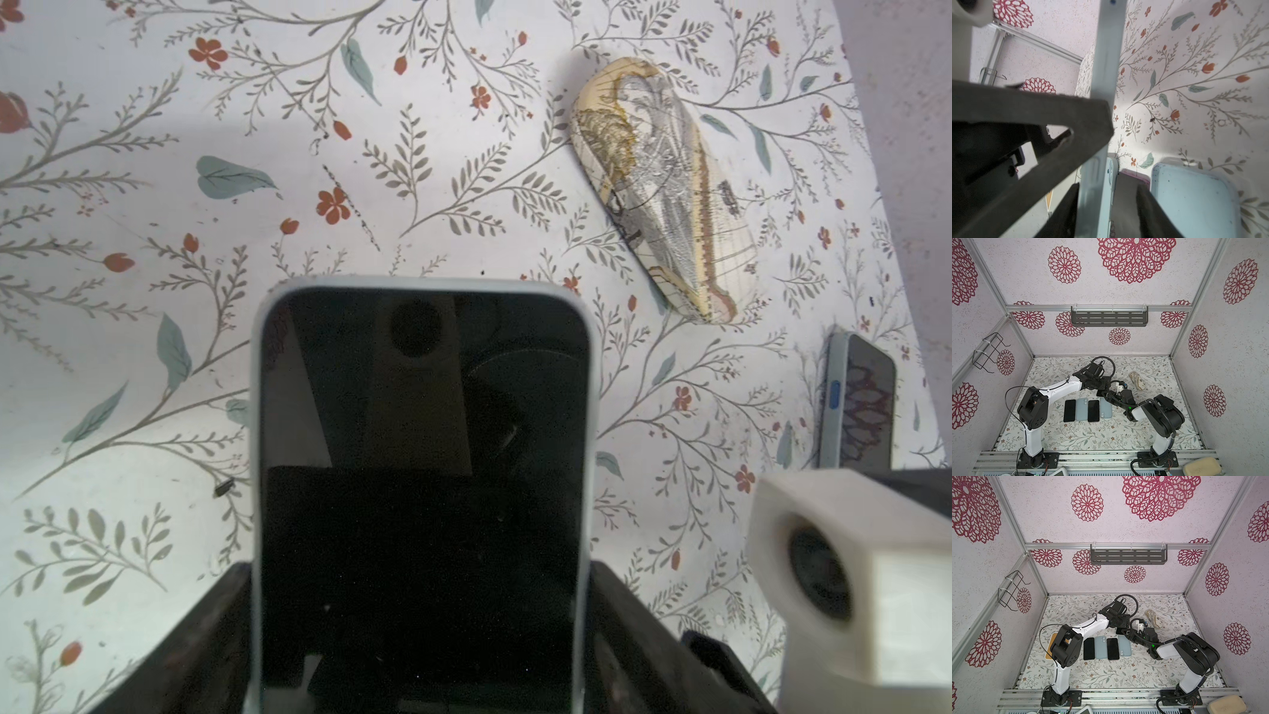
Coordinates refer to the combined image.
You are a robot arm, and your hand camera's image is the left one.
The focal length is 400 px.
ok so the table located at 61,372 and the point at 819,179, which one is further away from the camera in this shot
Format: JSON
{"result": "point at 819,179"}
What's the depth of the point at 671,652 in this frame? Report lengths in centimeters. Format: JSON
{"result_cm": 7.0}
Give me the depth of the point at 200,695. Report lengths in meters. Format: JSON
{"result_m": 0.064}
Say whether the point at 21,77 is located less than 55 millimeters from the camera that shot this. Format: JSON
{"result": false}
